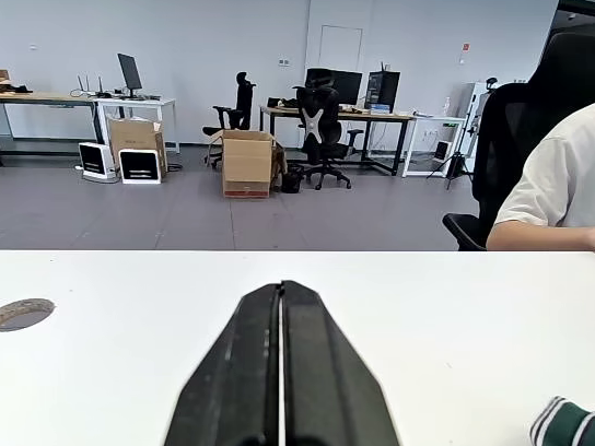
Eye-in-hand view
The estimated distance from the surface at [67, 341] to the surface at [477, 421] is thirty-four centimetres.
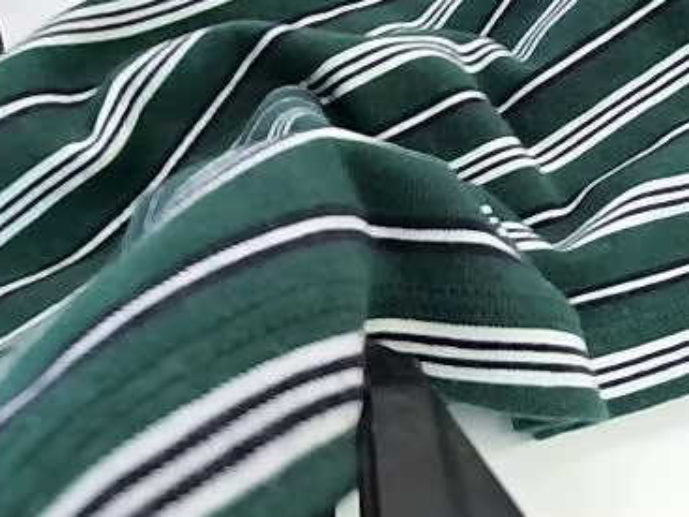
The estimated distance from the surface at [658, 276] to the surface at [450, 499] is nine centimetres.
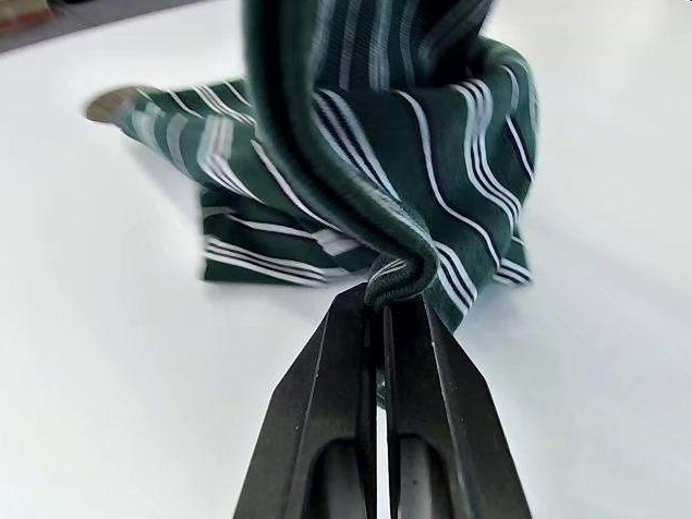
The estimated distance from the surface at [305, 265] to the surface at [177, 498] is eleven centimetres.
